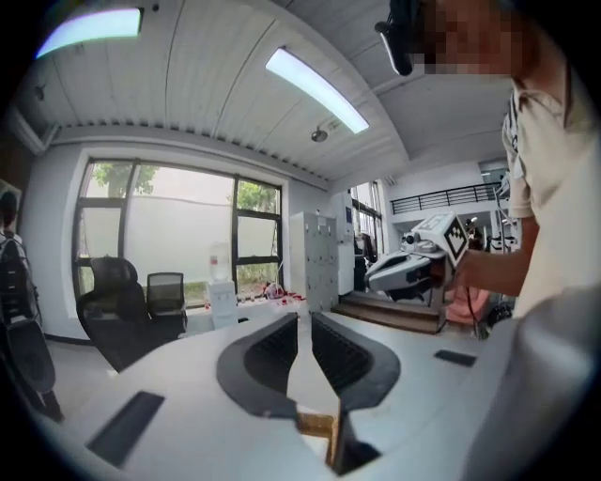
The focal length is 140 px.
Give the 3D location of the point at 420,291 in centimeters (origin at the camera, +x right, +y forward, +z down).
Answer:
(21.8, 20.7, 9.3)

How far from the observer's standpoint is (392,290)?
235mm

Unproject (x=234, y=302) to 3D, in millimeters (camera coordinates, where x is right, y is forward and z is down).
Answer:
(-874, 1629, 783)

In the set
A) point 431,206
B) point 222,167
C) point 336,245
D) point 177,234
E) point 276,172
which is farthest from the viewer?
point 431,206

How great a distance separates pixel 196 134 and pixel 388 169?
10.743ft

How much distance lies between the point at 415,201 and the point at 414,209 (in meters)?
0.435

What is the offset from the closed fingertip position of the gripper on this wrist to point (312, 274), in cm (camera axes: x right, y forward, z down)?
(16.2, 223.7, 51.6)

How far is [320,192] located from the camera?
130.23 inches

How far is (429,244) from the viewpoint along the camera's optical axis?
0.198 meters

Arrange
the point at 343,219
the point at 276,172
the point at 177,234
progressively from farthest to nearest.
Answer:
1. the point at 343,219
2. the point at 276,172
3. the point at 177,234

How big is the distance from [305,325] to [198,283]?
1.827 meters

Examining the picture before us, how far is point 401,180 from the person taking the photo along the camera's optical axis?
6226 mm

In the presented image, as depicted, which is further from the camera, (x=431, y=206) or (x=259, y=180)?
(x=431, y=206)

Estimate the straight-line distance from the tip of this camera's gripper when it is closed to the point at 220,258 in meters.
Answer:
1.845

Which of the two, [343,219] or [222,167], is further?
[343,219]

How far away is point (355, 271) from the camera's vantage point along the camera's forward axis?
3179mm

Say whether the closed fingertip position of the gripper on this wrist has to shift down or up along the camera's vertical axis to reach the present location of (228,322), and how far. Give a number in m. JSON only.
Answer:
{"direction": "down", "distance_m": 0.999}

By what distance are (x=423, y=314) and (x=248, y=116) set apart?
147.26 inches

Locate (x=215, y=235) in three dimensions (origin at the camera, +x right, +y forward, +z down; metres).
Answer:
(-1.428, 2.106, -0.100)

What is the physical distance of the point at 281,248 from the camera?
2.786m

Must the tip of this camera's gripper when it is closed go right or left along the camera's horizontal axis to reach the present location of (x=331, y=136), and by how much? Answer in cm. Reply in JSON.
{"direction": "right", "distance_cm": 43.6}

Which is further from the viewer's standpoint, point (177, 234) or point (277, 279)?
point (277, 279)

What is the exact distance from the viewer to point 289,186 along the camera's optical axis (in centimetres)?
272.8

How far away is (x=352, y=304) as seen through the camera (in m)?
2.551

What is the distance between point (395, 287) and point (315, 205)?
10.140 feet

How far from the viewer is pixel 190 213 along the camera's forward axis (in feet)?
6.100

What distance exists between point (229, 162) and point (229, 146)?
274 mm
